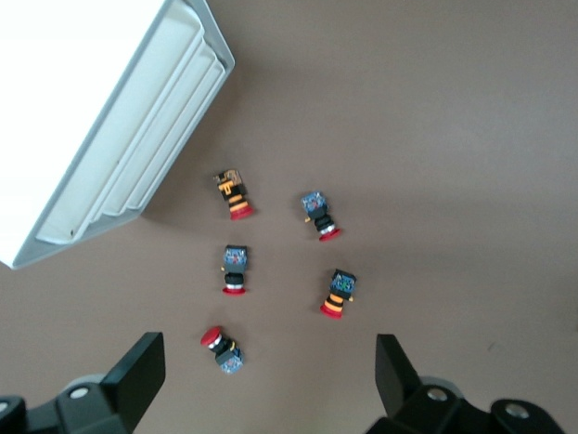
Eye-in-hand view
Distance from camera: which is greater, the point at column 64, row 400 or the point at column 531, row 248?
Answer:
The point at column 531, row 248.
Which is closer to where the photo was taken from, the point at column 133, row 179 or the point at column 510, row 16?
Answer:
The point at column 133, row 179.
What's the depth to the point at column 65, row 256? A rough figure will do.
Answer:
0.60 metres.
Estimate depth: the point at column 256, row 323. A rough figure will do.
Answer:
0.62 metres.
distance the point at column 64, row 400 and the point at column 168, row 373
A rough figure will do.
Answer:
0.60 metres.
